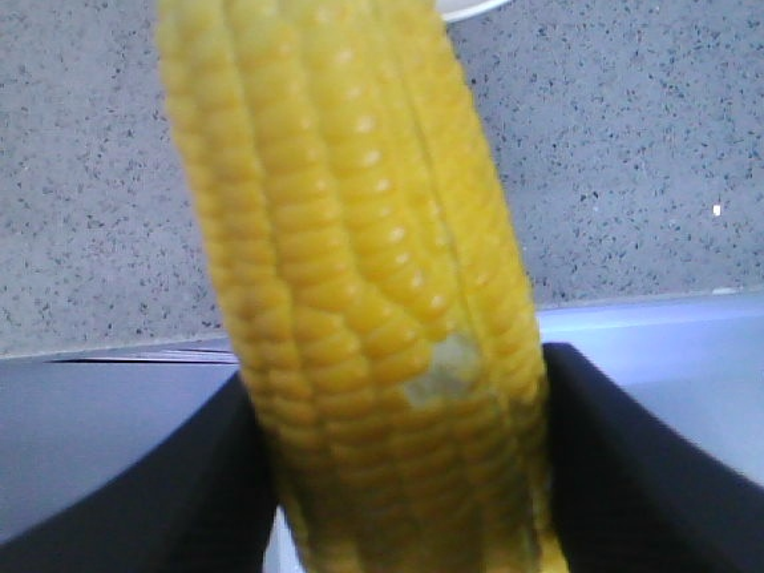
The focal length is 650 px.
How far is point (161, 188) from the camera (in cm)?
29.6
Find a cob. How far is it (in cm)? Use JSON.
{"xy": [370, 283], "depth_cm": 8.4}
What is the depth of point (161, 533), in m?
0.07
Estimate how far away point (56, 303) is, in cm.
28.8
